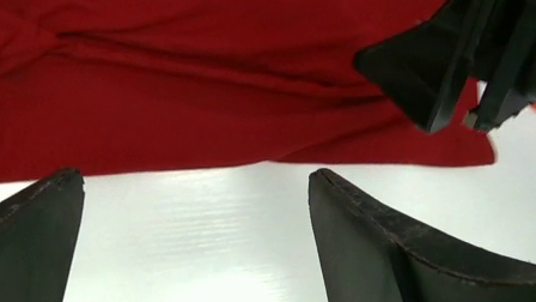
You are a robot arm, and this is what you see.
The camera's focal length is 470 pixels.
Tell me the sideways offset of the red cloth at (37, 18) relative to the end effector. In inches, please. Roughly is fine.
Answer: 5 in left
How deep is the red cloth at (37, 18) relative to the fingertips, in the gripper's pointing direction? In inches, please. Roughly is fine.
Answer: 7 in
